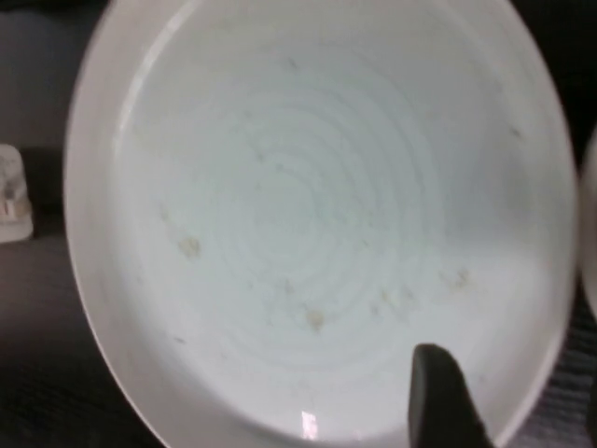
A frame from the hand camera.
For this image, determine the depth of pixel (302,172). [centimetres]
20.6 centimetres
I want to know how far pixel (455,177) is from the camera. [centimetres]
17.5 centimetres
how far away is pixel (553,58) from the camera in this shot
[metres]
0.158 metres
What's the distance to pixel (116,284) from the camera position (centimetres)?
25.0 centimetres
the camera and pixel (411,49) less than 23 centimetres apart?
yes
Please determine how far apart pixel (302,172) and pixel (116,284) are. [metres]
0.103 metres
